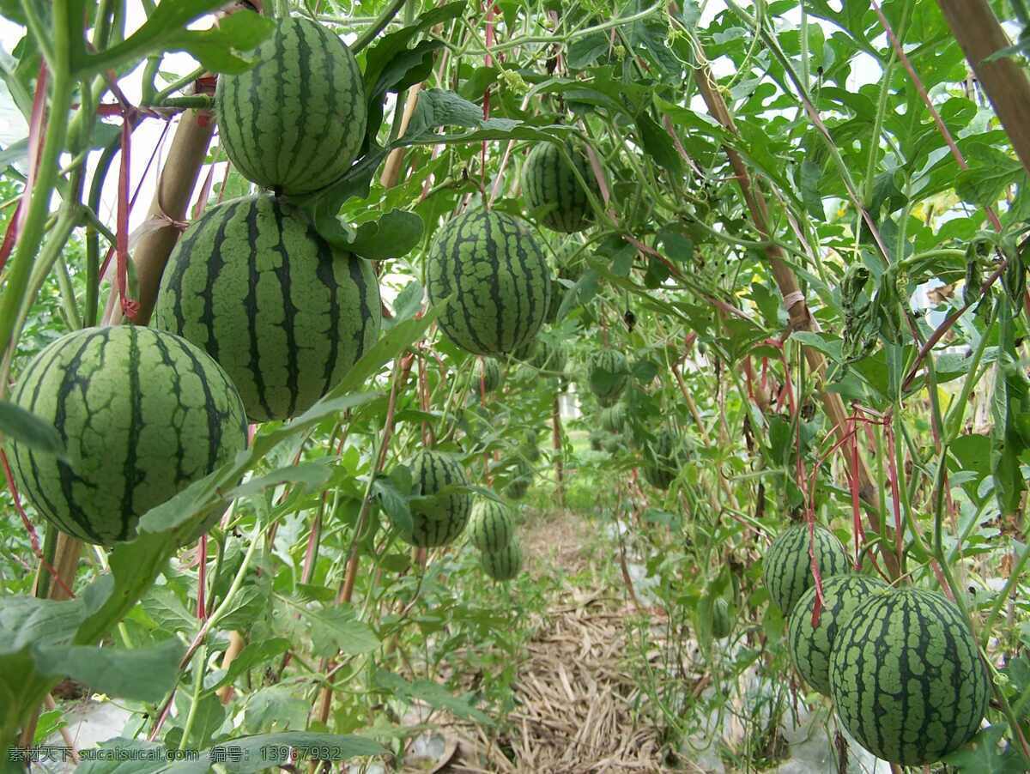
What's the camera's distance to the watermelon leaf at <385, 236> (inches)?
39.9 in

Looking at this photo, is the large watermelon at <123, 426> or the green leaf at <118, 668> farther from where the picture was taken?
the large watermelon

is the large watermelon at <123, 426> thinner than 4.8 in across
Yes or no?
no

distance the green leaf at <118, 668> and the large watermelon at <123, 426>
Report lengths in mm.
251 mm

